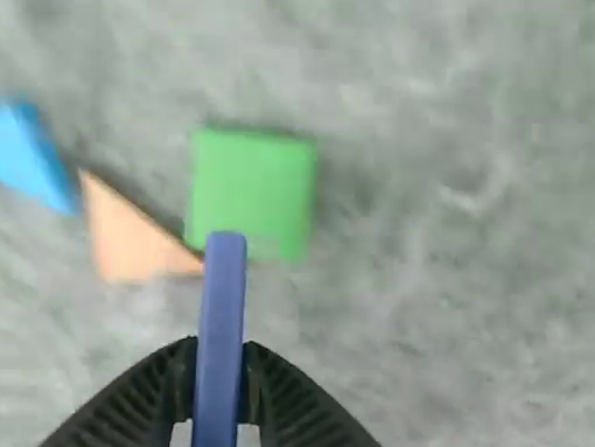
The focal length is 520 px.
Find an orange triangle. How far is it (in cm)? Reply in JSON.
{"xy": [134, 250], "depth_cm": 16.5}
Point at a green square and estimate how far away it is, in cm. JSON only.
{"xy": [254, 179], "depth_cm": 15.4}
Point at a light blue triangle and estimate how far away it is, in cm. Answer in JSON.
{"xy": [0, 139], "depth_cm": 14.7}
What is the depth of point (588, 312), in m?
0.180
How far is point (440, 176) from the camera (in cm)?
16.2
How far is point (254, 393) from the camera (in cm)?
11.3
